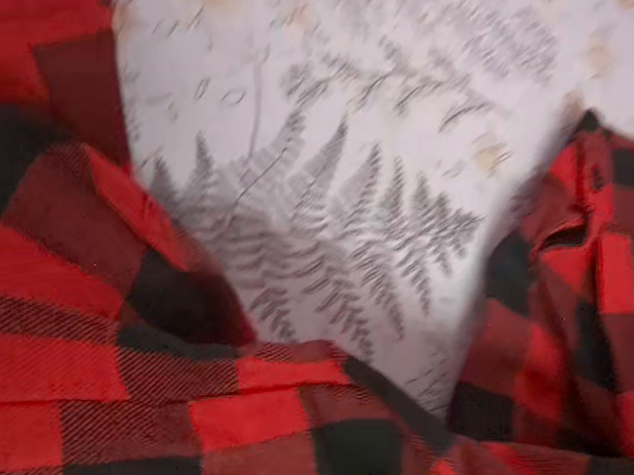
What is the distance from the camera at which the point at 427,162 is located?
0.300m

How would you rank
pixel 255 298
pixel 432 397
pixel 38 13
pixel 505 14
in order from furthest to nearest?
pixel 505 14, pixel 432 397, pixel 255 298, pixel 38 13

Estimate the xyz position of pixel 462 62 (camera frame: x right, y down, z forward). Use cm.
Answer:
(6.7, -7.4, 31.5)

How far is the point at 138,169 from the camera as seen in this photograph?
9.53 inches

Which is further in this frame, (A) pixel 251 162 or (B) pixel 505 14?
(B) pixel 505 14

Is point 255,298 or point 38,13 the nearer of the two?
point 38,13

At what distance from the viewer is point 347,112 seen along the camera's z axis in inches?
11.20

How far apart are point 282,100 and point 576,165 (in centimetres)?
14.8

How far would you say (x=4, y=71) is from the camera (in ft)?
0.714

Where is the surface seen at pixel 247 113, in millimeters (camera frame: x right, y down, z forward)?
(-28, -44, 264)

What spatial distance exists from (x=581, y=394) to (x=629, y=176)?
10.5cm

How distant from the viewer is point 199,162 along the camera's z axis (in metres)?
0.253

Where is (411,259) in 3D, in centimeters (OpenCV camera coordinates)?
(4.2, 1.1, 29.0)

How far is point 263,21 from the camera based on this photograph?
0.273 meters

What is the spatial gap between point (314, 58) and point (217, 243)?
3.37 inches

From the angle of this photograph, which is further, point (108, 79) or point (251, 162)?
point (251, 162)

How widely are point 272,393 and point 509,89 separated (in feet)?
0.698

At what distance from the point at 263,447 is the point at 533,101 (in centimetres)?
23.1

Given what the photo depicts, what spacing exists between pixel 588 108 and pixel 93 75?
0.247 metres

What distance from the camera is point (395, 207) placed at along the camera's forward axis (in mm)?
290

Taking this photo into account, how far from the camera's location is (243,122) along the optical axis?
263 millimetres

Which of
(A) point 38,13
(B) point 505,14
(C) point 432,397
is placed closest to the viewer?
(A) point 38,13

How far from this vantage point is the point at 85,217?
0.192 metres
